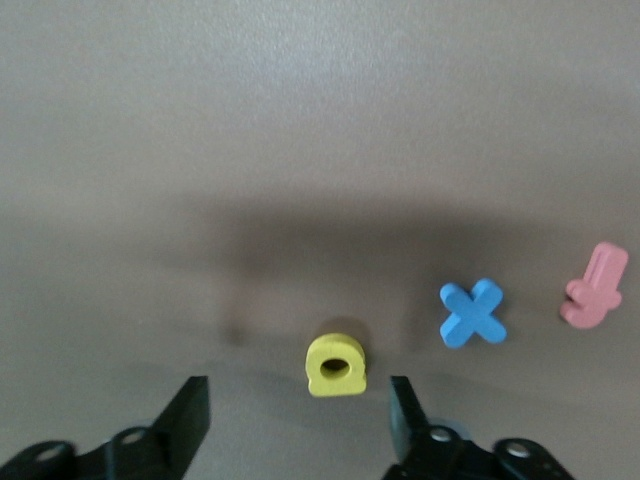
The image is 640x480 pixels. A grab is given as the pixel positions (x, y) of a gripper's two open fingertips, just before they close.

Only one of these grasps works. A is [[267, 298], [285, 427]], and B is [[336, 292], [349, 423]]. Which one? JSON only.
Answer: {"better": "B", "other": "misses"}

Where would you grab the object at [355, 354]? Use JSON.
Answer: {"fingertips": [[251, 364], [422, 361]]}

